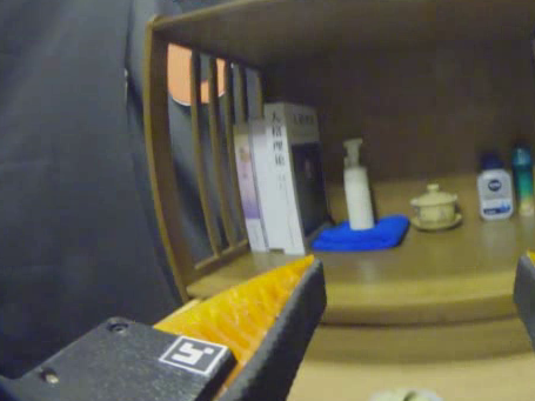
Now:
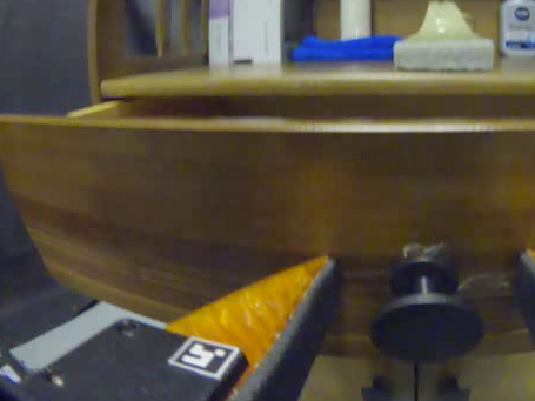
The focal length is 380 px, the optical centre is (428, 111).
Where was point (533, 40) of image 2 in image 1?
[506, 205]
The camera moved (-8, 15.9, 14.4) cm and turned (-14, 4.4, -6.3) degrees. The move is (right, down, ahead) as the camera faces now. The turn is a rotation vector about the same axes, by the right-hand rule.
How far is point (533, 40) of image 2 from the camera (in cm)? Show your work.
In image 1: (506, 205)
Lens distortion: too large to triangulate
Estimated depth ≈ 54.5 cm
